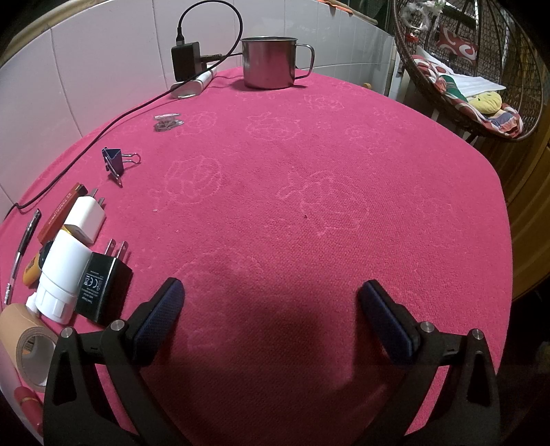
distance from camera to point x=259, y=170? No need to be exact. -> Relative to the camera, point x=259, y=170 sits at a depth of 17 cm.
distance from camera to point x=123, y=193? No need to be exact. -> Relative to the camera, point x=123, y=193 sits at a depth of 15 cm.
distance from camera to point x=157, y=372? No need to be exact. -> Relative to the camera, point x=157, y=372 sits at a depth of 8 cm.
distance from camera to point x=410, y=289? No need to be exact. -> Relative to the camera, point x=410, y=289 sits at a depth of 11 cm.
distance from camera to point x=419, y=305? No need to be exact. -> Relative to the camera, point x=419, y=305 sits at a depth of 10 cm.
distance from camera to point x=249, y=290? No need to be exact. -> Relative to the camera, point x=249, y=290 sits at a depth of 11 cm.
